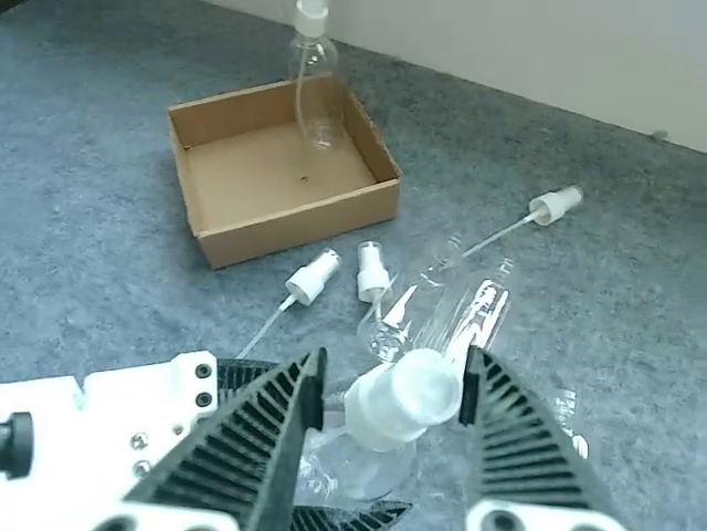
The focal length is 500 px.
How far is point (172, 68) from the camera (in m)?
0.520
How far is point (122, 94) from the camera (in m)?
0.496
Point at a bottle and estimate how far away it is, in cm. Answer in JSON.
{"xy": [313, 66], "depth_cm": 38.9}
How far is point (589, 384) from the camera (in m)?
0.321
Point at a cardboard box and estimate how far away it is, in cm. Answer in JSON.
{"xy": [263, 194], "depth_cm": 41.6}
